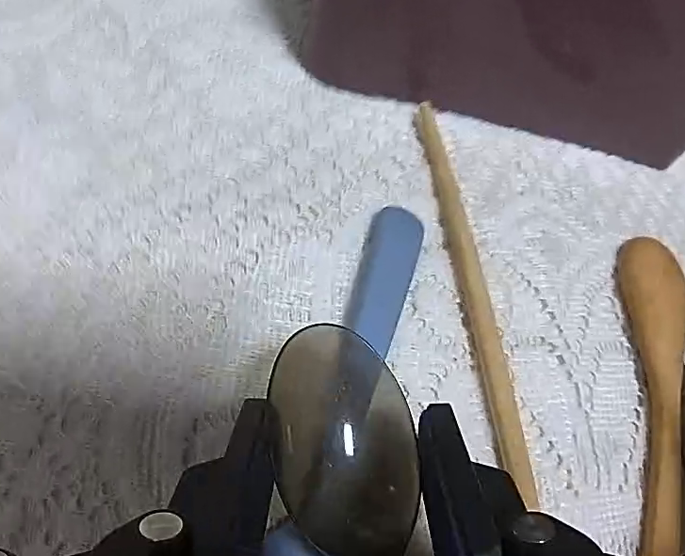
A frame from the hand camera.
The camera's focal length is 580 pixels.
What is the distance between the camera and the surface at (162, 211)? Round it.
Roughly 15cm
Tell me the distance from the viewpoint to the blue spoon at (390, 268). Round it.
Roughly 16cm
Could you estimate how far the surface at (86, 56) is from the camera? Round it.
Roughly 17cm
